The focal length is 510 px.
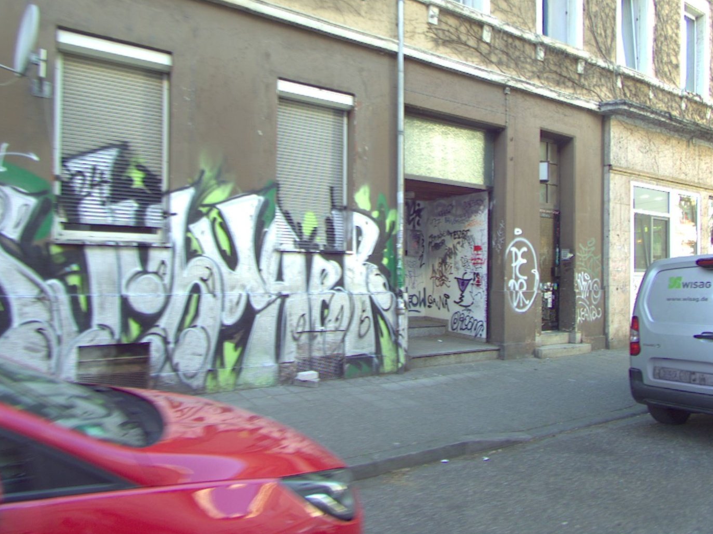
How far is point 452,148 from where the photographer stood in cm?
849

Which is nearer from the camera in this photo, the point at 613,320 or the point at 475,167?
the point at 475,167

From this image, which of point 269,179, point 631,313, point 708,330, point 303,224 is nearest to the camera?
point 708,330

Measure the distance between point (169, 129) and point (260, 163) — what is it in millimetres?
1116

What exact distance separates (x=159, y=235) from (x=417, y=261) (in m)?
5.72

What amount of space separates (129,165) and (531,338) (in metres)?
6.92

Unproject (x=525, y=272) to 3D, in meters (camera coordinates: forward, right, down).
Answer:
(9.13, 2.88, 0.09)

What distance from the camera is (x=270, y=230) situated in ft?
20.6

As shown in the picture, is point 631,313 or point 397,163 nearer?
point 631,313

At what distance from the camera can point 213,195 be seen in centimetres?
582

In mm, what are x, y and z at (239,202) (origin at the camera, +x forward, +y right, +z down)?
(6003, -1404, -740)

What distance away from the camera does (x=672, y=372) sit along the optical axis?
5.38m

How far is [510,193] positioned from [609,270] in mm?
3021

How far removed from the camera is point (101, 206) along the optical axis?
5.27m

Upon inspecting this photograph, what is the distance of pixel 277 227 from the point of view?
6.49 m

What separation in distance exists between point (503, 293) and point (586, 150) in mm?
3497

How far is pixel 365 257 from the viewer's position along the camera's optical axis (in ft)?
23.4

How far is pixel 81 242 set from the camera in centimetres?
499

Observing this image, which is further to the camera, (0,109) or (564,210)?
(564,210)

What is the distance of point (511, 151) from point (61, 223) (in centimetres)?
695

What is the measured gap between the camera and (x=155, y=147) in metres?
5.59

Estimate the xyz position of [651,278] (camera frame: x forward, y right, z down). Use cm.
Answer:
(578, 312, 12)

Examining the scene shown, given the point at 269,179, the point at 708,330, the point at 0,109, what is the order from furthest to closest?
the point at 269,179 → the point at 708,330 → the point at 0,109
